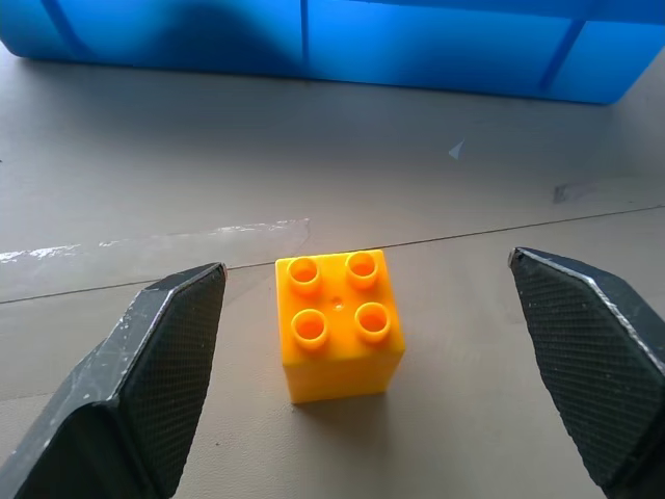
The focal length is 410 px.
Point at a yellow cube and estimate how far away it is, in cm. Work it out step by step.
Position in the image: (338, 324)
Edges: (279, 332), (398, 317)
Span in pixels = sqrt((398 - 279)**2 + (332 - 317)**2) = 120 px
Actual span ~ 3.0 cm
Depth = focal length * actual span / span in pixels = 410 * 3.0 / 120 = 10.2 cm
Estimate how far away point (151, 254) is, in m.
0.154
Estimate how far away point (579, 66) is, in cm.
19.3
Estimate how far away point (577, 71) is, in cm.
19.5
